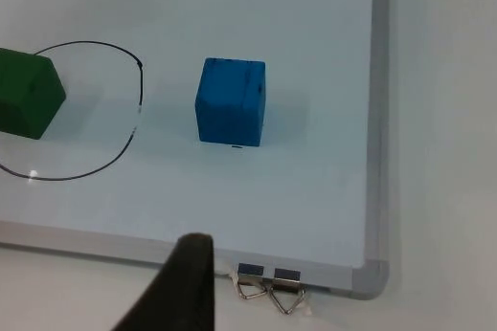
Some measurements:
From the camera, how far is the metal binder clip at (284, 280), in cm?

approximately 39.2 centimetres

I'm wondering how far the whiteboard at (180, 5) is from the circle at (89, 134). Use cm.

approximately 17.8 centimetres

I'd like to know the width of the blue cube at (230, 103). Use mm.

approximately 53 millimetres

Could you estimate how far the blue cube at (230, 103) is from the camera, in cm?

approximately 43.5 centimetres

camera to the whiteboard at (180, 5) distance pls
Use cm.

approximately 59.2 centimetres

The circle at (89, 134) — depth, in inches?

approximately 19.2 inches

